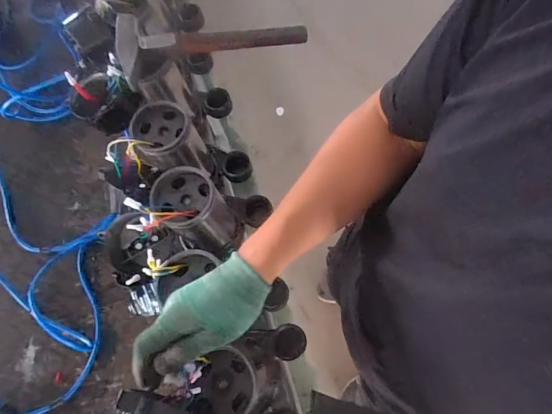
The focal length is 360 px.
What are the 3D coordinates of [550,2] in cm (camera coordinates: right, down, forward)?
(15.2, -11.3, 19.2)

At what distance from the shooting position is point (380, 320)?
38.7 centimetres

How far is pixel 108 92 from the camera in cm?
63.3

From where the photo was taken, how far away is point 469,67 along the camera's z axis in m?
0.245

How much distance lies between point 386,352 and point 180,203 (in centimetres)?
34.5

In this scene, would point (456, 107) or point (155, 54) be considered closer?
point (456, 107)

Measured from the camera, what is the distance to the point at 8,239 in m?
0.752

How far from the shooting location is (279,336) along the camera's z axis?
0.583m

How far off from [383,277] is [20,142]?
80.8 cm

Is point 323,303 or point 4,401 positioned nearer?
point 4,401

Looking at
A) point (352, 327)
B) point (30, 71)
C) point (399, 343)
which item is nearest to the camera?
point (399, 343)

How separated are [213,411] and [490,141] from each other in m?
0.416

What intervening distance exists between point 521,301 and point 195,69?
30.79 inches

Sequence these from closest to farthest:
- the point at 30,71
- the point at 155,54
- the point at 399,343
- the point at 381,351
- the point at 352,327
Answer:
1. the point at 399,343
2. the point at 381,351
3. the point at 352,327
4. the point at 155,54
5. the point at 30,71

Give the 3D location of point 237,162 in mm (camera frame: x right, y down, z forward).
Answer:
(-75, -87, 720)

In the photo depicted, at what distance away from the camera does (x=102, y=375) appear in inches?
24.60

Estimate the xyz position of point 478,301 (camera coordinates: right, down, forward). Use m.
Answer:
(0.137, 0.064, 0.238)

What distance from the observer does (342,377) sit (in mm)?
1280

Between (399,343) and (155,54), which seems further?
(155,54)

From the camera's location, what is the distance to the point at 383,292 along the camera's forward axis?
0.372m

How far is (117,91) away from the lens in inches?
24.97

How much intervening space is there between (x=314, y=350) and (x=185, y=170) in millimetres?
992

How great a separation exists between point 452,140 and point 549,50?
0.079m
